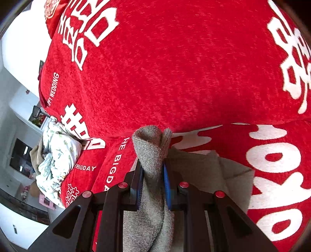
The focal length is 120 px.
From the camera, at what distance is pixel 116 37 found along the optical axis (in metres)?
0.16

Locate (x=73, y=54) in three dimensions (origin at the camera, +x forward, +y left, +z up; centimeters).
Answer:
(23.6, 23.2, 22.7)

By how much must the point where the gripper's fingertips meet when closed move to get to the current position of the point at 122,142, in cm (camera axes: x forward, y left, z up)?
(34.1, 12.2, -0.2)

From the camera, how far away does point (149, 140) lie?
0.387ft

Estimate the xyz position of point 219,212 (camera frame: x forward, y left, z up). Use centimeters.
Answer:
(4.9, -3.9, -4.6)

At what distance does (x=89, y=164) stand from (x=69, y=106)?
30.4 centimetres

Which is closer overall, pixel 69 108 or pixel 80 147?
pixel 69 108

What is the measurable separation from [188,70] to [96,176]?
1.740 ft

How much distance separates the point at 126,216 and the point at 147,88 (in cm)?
20.2

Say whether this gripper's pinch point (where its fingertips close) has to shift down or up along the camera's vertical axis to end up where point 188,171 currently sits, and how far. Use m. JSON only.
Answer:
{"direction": "down", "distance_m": 0.041}

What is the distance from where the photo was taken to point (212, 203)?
0.06m

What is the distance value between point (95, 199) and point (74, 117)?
0.58m

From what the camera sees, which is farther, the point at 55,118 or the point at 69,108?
the point at 55,118

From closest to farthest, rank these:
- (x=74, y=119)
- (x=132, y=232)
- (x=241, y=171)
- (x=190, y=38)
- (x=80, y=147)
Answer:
(x=132, y=232), (x=190, y=38), (x=241, y=171), (x=74, y=119), (x=80, y=147)

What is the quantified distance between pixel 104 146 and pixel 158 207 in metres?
0.54

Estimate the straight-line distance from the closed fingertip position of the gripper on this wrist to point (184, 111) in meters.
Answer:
0.13

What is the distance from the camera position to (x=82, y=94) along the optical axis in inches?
13.74

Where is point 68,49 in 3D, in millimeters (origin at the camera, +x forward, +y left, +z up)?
(227, 253, 250)

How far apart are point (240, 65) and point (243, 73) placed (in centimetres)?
1.1

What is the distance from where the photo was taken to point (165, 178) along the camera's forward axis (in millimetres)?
92

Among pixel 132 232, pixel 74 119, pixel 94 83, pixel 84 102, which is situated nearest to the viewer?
pixel 132 232

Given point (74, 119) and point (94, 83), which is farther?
point (74, 119)

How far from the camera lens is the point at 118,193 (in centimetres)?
6.9

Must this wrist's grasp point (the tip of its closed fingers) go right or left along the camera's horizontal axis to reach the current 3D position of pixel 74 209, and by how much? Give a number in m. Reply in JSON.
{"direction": "left", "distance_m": 0.049}

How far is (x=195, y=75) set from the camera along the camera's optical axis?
158mm

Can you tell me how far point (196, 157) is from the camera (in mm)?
230

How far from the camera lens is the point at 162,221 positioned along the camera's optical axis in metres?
0.09
